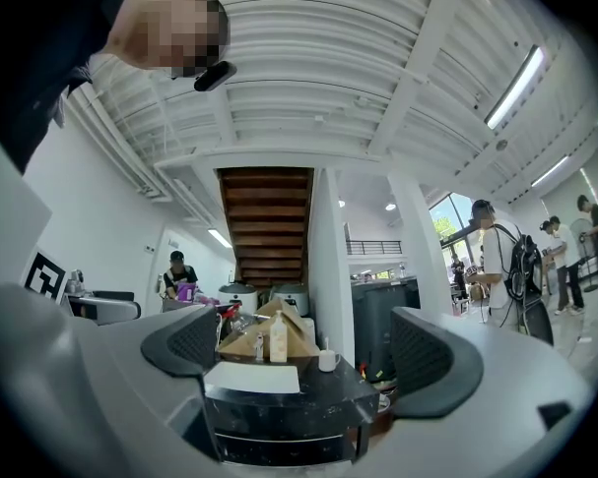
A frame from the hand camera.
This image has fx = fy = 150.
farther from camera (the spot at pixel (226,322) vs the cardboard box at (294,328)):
spot at pixel (226,322)
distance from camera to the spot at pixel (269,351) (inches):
30.0
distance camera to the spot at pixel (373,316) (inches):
44.9
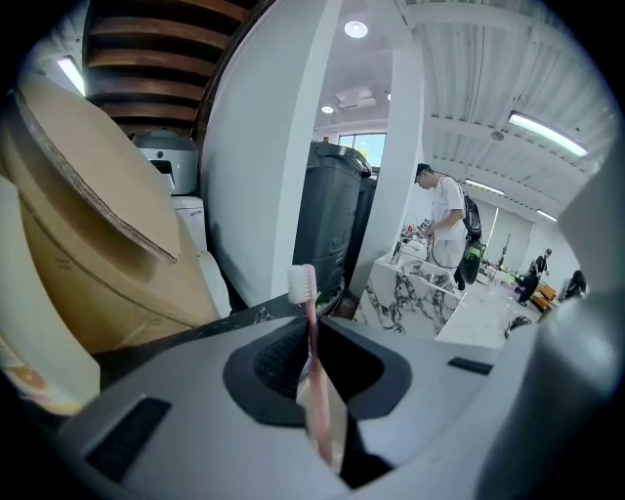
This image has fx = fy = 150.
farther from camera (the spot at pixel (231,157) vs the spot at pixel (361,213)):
spot at pixel (361,213)
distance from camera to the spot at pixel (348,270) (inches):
54.9
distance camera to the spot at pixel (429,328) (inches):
21.7
